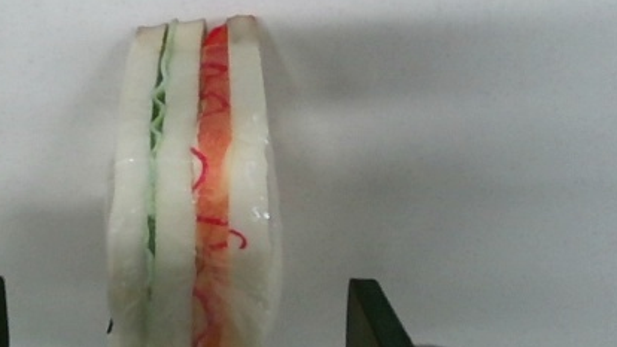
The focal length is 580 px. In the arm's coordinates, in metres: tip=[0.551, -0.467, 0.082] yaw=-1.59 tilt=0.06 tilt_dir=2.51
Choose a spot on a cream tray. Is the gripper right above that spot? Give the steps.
Cream tray: pixel (489, 110)
Where the gripper would land: (181, 286)
Error right in the picture ~ 0.114 m
Error up in the picture ~ 0.034 m
Picture right, in the arm's axes = (cos(yaw), sin(yaw)) = (cos(-1.59), sin(-1.59)) = (-0.019, -1.000)
Picture up, in the arm's axes = (-sin(yaw), cos(yaw)) = (1.000, -0.019)
Move = error right * picture right + error up * picture up = 0.114 * (-0.019, -1.000) + 0.034 * (1.000, -0.019) = (0.032, -0.115) m
New position = tip + move = (0.551, -0.467) + (0.032, -0.115) = (0.583, -0.582) m
Distance to move = sqrt(0.032**2 + (-0.115)**2) = 0.119 m
Lined up (within 0.02 m)? 0.119 >= 0.02, so no
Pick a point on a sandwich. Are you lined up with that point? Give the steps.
Sandwich: pixel (192, 230)
Where the gripper would land: (181, 286)
Error right in the picture ~ 0.003 m
Error up in the picture ~ 0.016 m
Picture right, in the arm's axes = (cos(yaw), sin(yaw)) = (cos(-1.59), sin(-1.59)) = (-0.019, -1.000)
Picture up, in the arm's axes = (-sin(yaw), cos(yaw)) = (1.000, -0.019)
Move = error right * picture right + error up * picture up = 0.003 * (-0.019, -1.000) + 0.016 * (1.000, -0.019) = (0.016, -0.003) m
New position = tip + move = (0.551, -0.467) + (0.016, -0.003) = (0.567, -0.470) m
Distance to move = sqrt(0.016**2 + (-0.003)**2) = 0.016 m
Lined up (within 0.02 m)? 0.016 < 0.02, so yes
